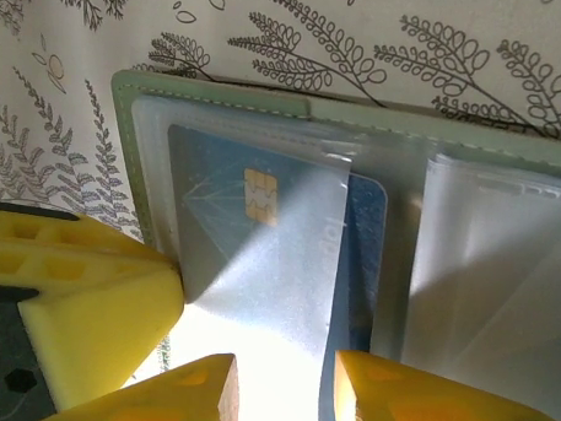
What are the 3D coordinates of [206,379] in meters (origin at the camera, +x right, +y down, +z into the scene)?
(-0.012, 0.028, 0.079)

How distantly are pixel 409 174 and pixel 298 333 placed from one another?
0.047 metres

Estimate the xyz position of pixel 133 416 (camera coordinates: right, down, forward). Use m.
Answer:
(-0.021, 0.030, 0.071)

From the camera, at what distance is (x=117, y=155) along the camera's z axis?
5.53 inches

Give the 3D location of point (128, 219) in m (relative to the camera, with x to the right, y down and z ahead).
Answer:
(-0.047, 0.003, 0.149)

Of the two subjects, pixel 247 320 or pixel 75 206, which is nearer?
pixel 247 320

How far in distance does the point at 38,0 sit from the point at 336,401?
136mm

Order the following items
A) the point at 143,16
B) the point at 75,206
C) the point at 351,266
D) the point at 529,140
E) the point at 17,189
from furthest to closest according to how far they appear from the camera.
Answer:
the point at 17,189, the point at 75,206, the point at 143,16, the point at 351,266, the point at 529,140

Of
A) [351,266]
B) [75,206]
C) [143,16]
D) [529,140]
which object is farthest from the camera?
[75,206]

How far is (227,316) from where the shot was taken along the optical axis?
123 millimetres

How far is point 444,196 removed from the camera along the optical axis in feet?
0.258

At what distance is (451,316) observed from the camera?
0.085 meters

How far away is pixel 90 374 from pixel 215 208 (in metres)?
0.046

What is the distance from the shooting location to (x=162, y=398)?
2.89 inches

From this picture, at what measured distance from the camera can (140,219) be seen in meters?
0.138

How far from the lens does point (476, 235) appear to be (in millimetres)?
77

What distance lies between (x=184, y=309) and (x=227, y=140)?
0.055 metres

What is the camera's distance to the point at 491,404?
0.225 ft

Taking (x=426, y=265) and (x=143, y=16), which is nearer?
(x=426, y=265)

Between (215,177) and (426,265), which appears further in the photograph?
(215,177)

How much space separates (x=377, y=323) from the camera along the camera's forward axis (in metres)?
0.096

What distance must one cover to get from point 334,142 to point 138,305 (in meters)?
0.062

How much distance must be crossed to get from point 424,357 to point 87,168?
0.116 meters
